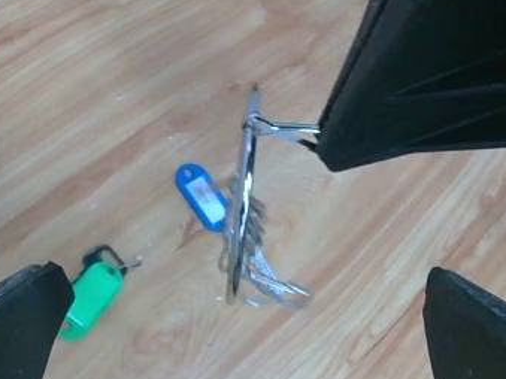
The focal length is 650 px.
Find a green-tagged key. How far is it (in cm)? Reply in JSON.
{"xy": [97, 287], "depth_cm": 35.9}
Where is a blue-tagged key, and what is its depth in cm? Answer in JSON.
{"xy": [193, 182], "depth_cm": 40.7}
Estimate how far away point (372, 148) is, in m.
0.203
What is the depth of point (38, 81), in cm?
39.2
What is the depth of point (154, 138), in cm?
41.0
